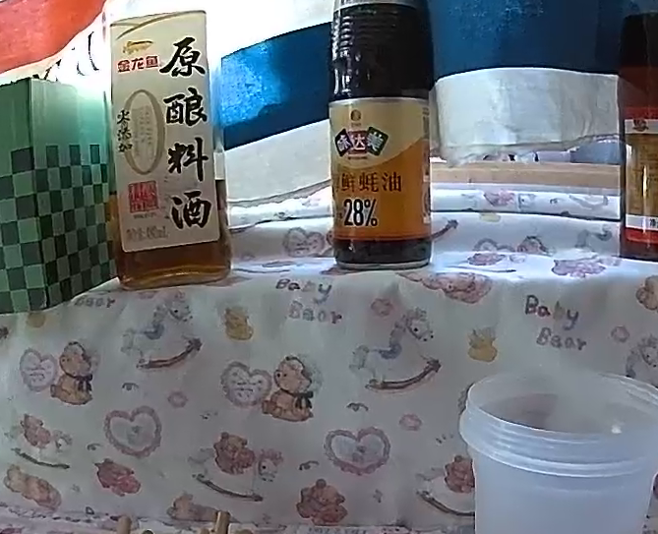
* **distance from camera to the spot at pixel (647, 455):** 20cm
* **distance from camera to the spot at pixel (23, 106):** 30cm
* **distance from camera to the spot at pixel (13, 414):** 34cm
